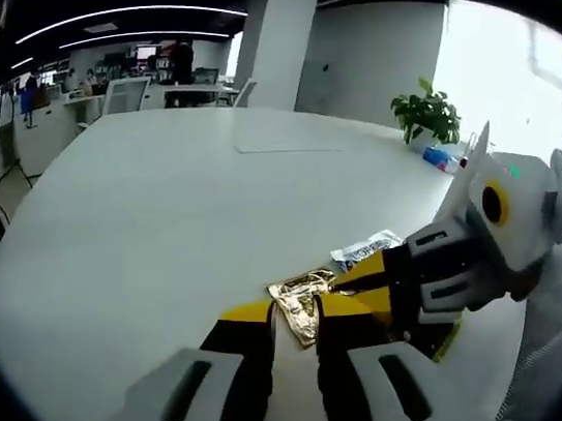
Prompt: Could you estimate how far point column 362, row 286 is from the camera? Use inches. Round it.
Response: ~6 inches.

Prompt: distance camera point column 370, row 153
Use inches. Round it.
Response: ~25 inches.

Prompt: What's nearer the camera in this picture, point column 283, row 217 or point column 412, row 57?
Response: Point column 283, row 217.

Prompt: If I drew a straight line from point column 412, row 57 to point column 283, row 217, how long would it be? Use inches. Round it.
Response: ~114 inches.

Prompt: Report the depth value at point column 213, row 53. Use inches. Round it.
Response: ~170 inches.

Prompt: Say the depth of point column 401, row 336. Use inches. Round it.
Response: ~6 inches.

Prompt: So how far away from us is point column 233, row 159 in this picture? Use inches. Round it.
Response: ~16 inches.

